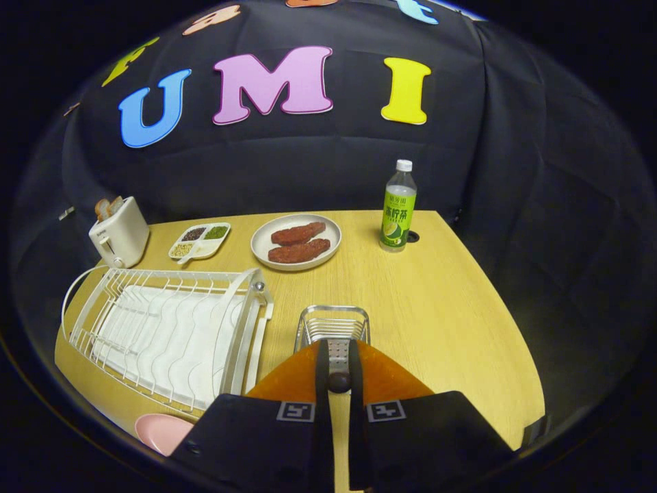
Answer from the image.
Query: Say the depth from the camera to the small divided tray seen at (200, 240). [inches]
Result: 20.8
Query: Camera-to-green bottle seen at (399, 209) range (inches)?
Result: 15.9
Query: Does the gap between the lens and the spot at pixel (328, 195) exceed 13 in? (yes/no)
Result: yes
